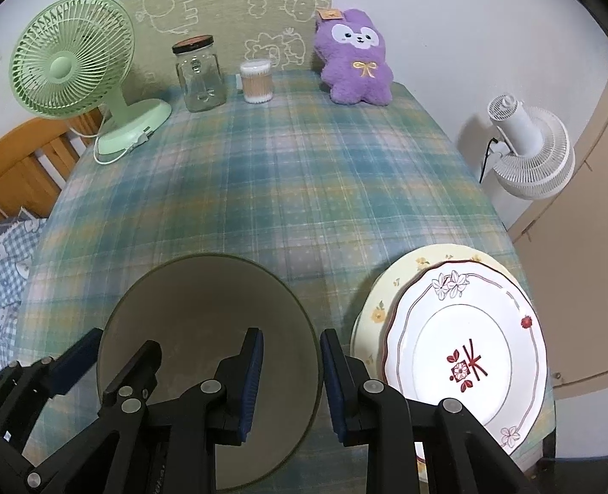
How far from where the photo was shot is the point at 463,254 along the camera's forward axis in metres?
0.216

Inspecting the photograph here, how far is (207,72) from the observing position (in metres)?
0.350

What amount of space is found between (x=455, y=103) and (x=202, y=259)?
777 mm

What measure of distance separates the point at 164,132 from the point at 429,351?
1.624ft

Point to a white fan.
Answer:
(527, 149)

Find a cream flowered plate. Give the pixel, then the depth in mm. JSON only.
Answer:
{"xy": [382, 311], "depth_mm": 188}

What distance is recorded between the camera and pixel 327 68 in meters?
0.401

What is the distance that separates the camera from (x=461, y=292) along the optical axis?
0.665 feet

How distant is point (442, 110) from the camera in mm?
598

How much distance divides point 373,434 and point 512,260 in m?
0.328

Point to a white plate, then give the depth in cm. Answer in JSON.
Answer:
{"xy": [463, 362], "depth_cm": 17.9}

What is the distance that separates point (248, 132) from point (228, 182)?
114 millimetres

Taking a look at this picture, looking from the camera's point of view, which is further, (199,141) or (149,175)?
(199,141)

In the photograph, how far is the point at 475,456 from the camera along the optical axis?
0.043 meters

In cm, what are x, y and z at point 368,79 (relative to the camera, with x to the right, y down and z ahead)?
(11.6, -30.0, 38.9)

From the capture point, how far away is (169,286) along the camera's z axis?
136mm

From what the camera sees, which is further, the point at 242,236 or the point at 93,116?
the point at 93,116

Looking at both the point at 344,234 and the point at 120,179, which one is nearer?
the point at 344,234

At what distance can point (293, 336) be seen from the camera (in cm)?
11.6

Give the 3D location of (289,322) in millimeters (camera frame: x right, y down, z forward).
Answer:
(-6, 35, 119)
